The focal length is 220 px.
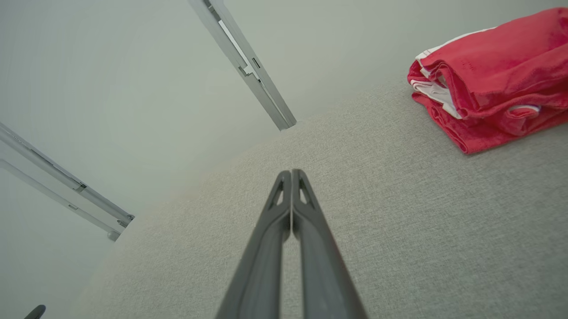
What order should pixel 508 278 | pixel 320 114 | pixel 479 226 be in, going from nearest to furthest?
1. pixel 508 278
2. pixel 479 226
3. pixel 320 114

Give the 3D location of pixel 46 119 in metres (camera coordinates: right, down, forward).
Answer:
(-0.943, -0.159, 0.816)

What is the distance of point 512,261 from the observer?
0.144 m

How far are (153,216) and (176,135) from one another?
404 mm

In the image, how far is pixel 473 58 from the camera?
203 millimetres

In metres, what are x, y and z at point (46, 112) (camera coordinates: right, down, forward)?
(-0.919, -0.185, 0.796)

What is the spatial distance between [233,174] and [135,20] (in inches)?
22.73

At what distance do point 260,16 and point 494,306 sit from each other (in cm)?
72.6

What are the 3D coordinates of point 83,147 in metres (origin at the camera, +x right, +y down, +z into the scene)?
(-0.852, -0.053, 0.895)

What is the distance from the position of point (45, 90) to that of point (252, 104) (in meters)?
0.758

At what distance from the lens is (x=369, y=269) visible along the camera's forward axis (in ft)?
0.628

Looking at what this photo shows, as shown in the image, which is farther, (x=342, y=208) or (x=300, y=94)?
(x=300, y=94)

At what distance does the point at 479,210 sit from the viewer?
0.576ft

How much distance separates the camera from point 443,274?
0.530 ft

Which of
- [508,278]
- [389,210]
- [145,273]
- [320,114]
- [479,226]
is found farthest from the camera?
[320,114]

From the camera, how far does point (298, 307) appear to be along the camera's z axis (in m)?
0.199

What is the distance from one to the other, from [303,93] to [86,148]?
3.081ft

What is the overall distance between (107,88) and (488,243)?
3.351ft

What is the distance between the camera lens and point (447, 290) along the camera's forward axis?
0.155m

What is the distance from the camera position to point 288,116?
0.801m

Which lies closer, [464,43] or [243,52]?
[464,43]

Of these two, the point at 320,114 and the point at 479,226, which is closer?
the point at 479,226

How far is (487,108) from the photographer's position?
0.620 ft
